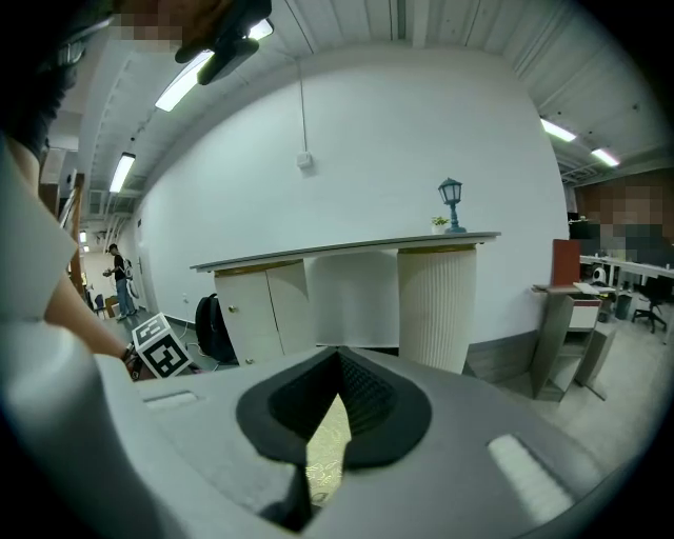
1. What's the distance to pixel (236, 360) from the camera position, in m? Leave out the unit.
0.963
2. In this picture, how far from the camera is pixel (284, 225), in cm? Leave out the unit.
97.4
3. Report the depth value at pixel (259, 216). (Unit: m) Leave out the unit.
1.008
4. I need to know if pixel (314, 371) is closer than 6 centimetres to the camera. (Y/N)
N.
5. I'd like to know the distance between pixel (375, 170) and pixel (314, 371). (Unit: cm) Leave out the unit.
97.5
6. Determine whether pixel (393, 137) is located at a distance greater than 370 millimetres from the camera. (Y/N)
Y.
